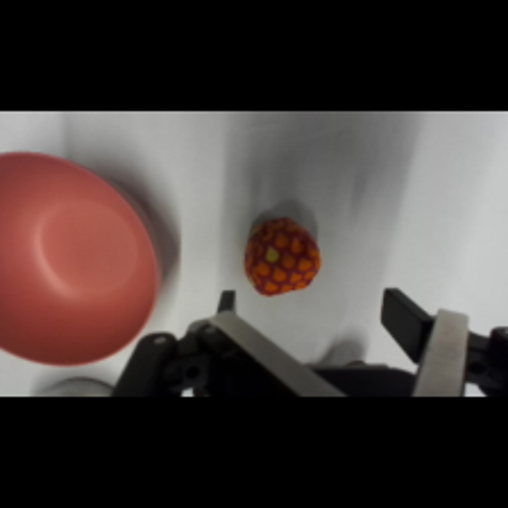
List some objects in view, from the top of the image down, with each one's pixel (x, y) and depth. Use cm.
orange red textured ball: [282, 257], 20.8 cm
pink bowl: [80, 277], 27.0 cm

